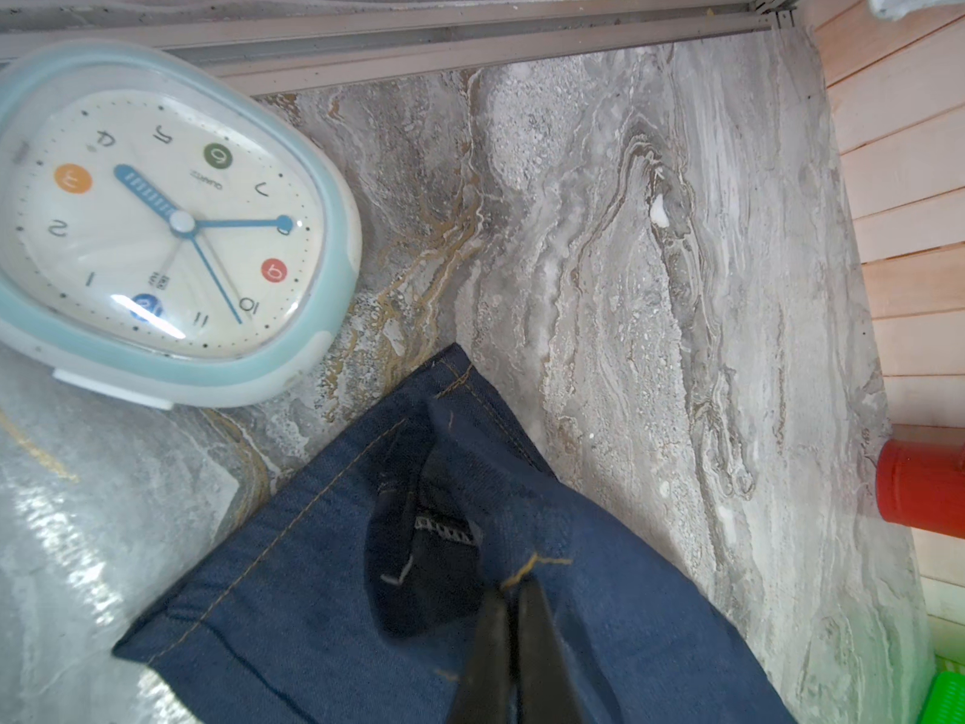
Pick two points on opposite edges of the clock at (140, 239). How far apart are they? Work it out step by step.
Physical size ≈ 9.7 cm
Opposite edges: (60, 378), (228, 88)
Size in pixels = √((228 - 60)² + (378 - 88)²) = 335 px
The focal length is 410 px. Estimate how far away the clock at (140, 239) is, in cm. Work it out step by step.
Distance = focal length · physical size / size in pixels = 410 · 9.7 / 335 = 11.9 cm
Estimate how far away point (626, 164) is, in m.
0.269
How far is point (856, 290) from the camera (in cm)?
44.5
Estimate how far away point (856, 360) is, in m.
0.444
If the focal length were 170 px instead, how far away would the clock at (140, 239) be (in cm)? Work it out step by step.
Distance = focal length · physical size / size in pixels = 170 · 9.7 / 335 = 4.9 cm
